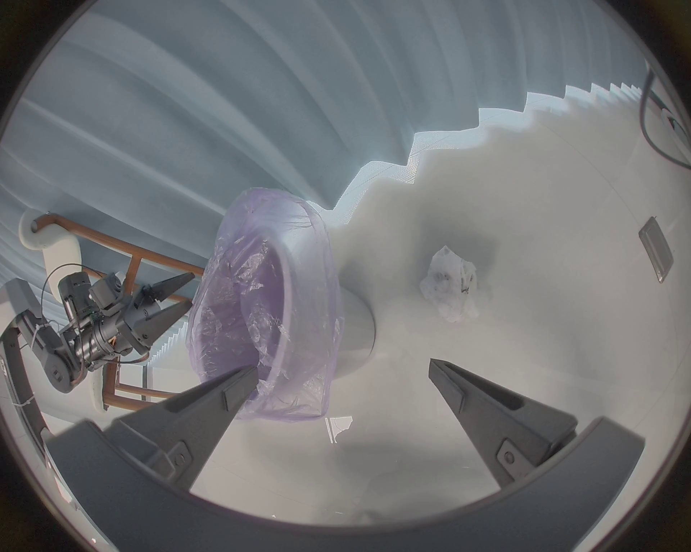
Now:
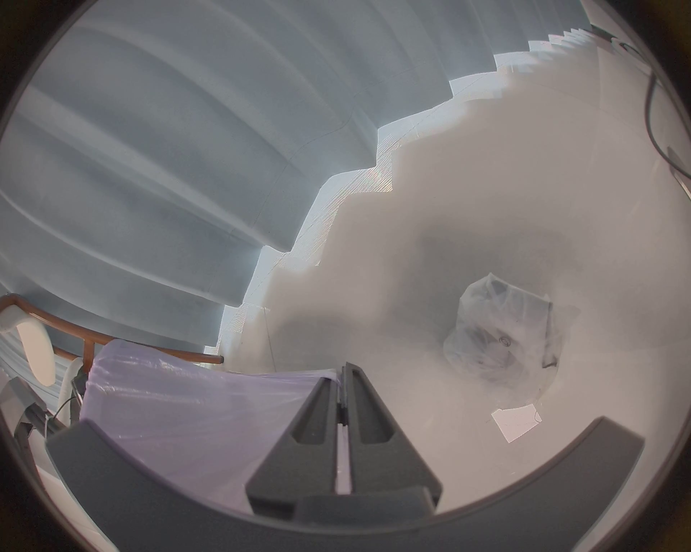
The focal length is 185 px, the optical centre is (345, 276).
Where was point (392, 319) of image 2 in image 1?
[394, 265]
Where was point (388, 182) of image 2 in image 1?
[412, 176]
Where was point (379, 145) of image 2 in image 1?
[413, 146]
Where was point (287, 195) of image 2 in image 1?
[338, 169]
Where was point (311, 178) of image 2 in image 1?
[356, 158]
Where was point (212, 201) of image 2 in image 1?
[290, 164]
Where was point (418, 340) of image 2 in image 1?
[407, 279]
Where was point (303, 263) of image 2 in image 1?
[337, 220]
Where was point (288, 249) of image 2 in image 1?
[331, 208]
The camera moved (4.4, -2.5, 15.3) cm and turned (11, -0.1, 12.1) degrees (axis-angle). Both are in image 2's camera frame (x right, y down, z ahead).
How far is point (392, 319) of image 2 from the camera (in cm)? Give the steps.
In image 1: (394, 265)
Lens distortion: small
Without the rotation = (394, 265) rotated by (-11, 0.1, -12.1) degrees = (395, 290)
Disparity in y = 290 - 319 = -29 px
Pixels from centre = 290 - 276 = 14 px
Depth = (focal length × move down - pixels from centre × move ahead) / disparity = (185 × (-2.5) - 14 × 15.3) / (-29) = (-462.5 - 214.2) / (-29) = -676.7 / (-29) = 23.3 cm
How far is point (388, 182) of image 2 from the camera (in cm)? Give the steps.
In image 1: (412, 176)
Lens distortion: too large to triangulate
Estimated depth ≈ 31.3 cm
